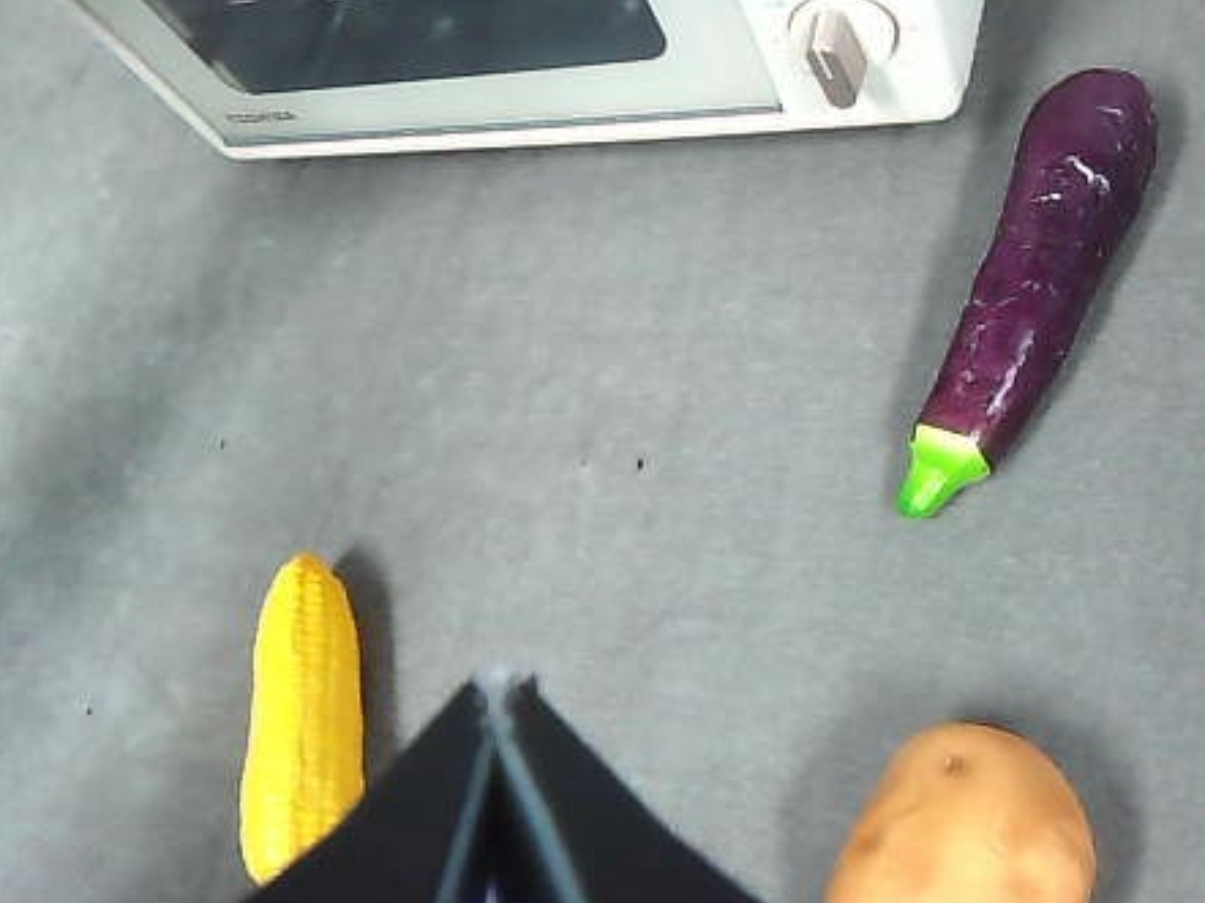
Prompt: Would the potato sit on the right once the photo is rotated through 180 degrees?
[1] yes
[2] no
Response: 2

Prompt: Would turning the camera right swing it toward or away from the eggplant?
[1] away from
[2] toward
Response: 2

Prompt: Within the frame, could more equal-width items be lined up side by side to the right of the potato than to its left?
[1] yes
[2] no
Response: 2

